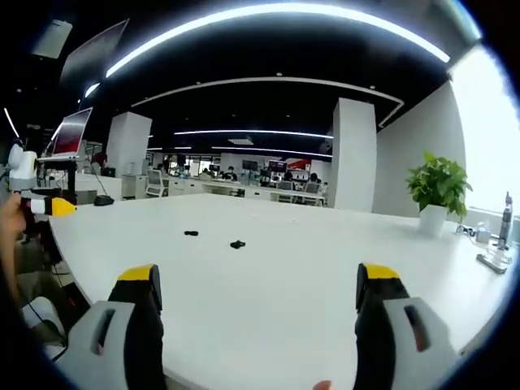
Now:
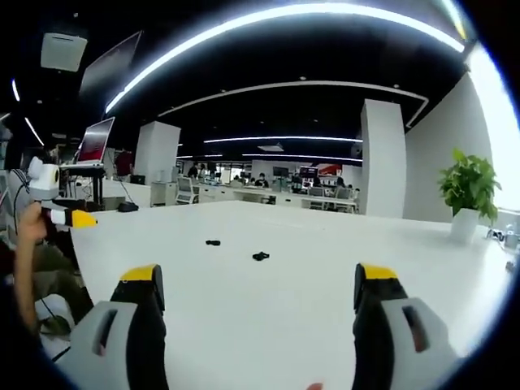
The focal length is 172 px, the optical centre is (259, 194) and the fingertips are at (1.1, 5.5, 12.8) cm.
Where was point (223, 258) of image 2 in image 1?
[203, 250]
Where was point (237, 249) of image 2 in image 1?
[216, 240]
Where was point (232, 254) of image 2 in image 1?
[212, 245]
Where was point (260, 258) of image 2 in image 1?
[237, 246]
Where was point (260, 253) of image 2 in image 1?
[237, 241]
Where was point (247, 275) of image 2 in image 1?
[229, 266]
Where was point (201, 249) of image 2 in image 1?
[180, 240]
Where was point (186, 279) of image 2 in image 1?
[173, 269]
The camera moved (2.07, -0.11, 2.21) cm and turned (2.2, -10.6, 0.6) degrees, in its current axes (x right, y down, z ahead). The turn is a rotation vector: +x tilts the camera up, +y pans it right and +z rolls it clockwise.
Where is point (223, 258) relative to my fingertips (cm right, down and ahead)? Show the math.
Same point in image 1: (203, 250)
Lens distortion: too large to triangulate
Depth ≈ 30.7 cm
Right of the camera ≈ -7.0 cm
Down from the camera ≈ 12.3 cm
Offset = (right, down, depth) − fingertips = (-7.0, 12.3, 30.7) − (1.1, 5.5, 12.8) = (-8.1, 6.8, 17.9) cm
Would closing now pinch that exact spot? no
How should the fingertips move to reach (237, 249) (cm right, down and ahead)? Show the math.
Same point in image 1: (216, 240)
Lens distortion: too large to triangulate
Depth ≈ 36.4 cm
Right of the camera ≈ -4.8 cm
Down from the camera ≈ 12.2 cm
Offset = (right, down, depth) − fingertips = (-4.8, 12.2, 36.4) − (1.1, 5.5, 12.8) = (-5.9, 6.7, 23.6) cm
Would closing now pinch that exact spot? no
